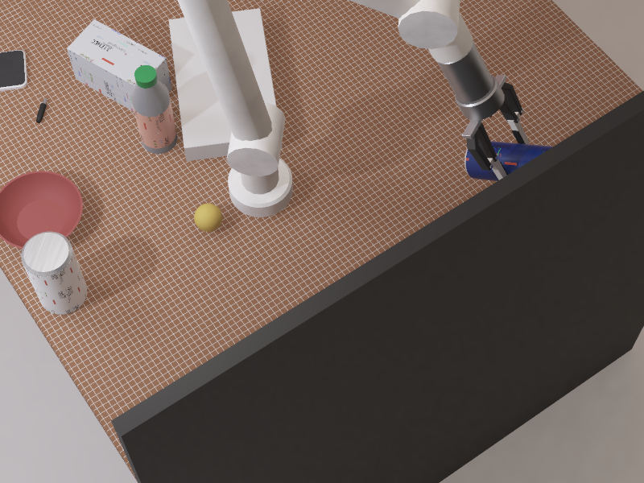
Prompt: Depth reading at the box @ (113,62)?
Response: 5.9 feet

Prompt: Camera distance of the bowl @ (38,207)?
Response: 5.8 feet

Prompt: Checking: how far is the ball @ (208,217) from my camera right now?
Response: 5.6 feet

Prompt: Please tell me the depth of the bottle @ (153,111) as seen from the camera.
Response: 5.7 feet

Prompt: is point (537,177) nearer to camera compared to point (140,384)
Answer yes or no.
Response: yes

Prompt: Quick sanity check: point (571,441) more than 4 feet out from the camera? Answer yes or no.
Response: yes

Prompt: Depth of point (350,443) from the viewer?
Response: 5.7 feet

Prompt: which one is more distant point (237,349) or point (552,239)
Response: point (552,239)

